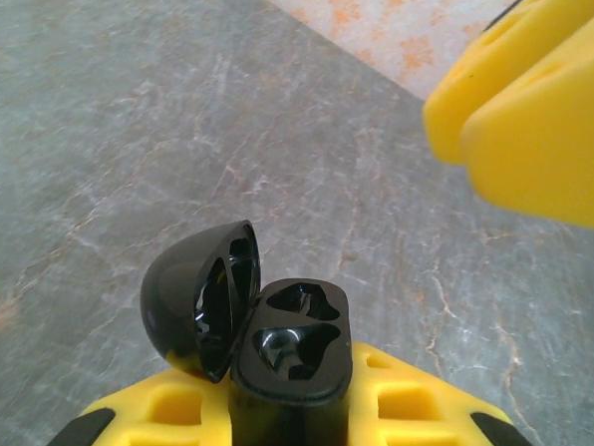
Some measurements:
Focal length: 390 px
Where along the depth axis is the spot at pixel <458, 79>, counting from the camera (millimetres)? The spot at pixel <458, 79> sits 89 mm from the camera.
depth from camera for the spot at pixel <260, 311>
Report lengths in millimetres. The depth of the spot at pixel <260, 311> is 83 mm.
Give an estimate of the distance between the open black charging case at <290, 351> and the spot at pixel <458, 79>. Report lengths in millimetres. The distance of the open black charging case at <290, 351> from the spot at pixel <458, 79> is about 70 mm.
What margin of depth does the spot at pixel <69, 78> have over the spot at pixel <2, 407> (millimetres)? The difference in camera distance, the spot at pixel <69, 78> minus the spot at pixel <2, 407>, is 167 mm.
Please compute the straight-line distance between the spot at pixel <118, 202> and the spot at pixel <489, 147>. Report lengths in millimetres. A straight line from the spot at pixel <118, 202> to the spot at pixel <489, 147> would be 273 mm long.
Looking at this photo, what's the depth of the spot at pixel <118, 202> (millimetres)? The scene depth at the spot at pixel <118, 202> is 283 mm.
